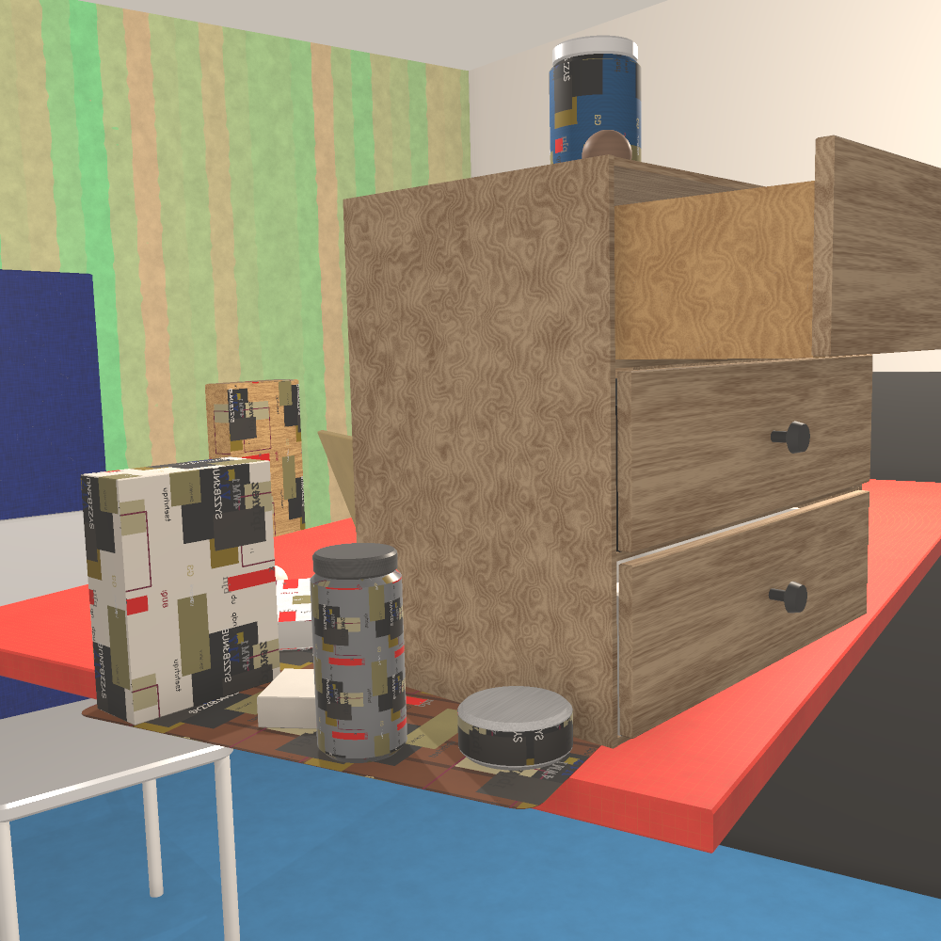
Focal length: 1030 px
[request] From the camera's point of view, which is nearer: the box at (x=180, y=583) or point (x=279, y=548)?
[reply] the box at (x=180, y=583)
[request] Which of the jar at (x=594, y=94) or the can at (x=515, y=727) is the shorter distance from the camera?
[reply] the can
[request] How far off is point (x=212, y=595) from whoever took this picture?
[reply] 87.4 cm
[request] What's the distance to point (x=376, y=502) from the camera position?
[reply] 90.5 cm
